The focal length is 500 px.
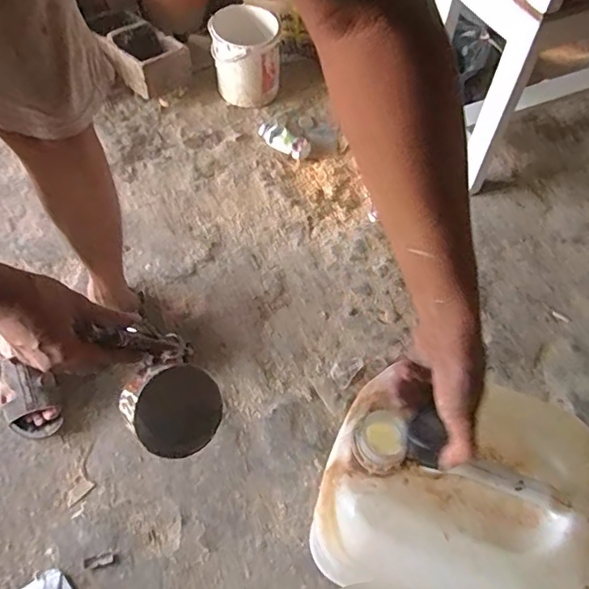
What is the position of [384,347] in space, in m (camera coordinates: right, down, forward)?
(0.188, 0.110, 1.029)

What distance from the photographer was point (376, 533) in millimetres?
468

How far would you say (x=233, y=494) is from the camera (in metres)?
0.885

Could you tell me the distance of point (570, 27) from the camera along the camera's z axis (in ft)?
5.475

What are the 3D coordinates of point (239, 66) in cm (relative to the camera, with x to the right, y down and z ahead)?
(-14.9, -61.6, 133.5)

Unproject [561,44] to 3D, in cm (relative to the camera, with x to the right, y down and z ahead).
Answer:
(92.0, -86.5, 165.2)

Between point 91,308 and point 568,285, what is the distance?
1.023 meters

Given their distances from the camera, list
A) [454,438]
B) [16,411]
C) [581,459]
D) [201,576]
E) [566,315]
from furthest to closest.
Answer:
1. [566,315]
2. [16,411]
3. [201,576]
4. [581,459]
5. [454,438]

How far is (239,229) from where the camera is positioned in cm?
120.6

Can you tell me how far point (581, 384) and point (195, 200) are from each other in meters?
0.964

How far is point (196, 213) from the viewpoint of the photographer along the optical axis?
122.4 cm

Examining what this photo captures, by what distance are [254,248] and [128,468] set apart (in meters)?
0.536

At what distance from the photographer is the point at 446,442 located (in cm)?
44.2

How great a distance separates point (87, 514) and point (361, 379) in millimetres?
534

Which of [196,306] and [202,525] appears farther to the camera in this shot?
[196,306]

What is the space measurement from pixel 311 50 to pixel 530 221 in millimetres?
832

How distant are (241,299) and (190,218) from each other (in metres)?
0.261

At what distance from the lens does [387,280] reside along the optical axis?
111.4 cm

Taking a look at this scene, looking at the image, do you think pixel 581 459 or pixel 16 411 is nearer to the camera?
pixel 581 459

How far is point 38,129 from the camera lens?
1.843 ft

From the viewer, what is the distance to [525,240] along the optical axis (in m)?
1.163

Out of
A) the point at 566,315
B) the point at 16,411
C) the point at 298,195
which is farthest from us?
the point at 298,195
